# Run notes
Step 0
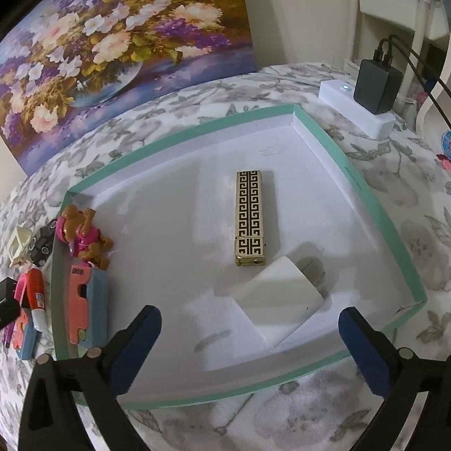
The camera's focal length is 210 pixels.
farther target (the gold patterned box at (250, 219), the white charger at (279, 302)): the gold patterned box
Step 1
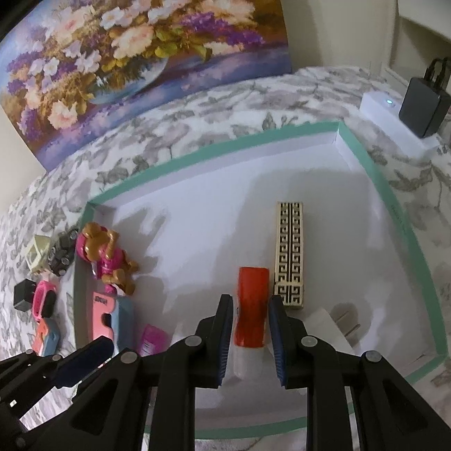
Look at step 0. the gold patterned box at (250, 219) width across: 2 cm
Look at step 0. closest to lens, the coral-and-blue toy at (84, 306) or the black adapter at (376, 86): the coral-and-blue toy
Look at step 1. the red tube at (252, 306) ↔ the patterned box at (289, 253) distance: 5 cm
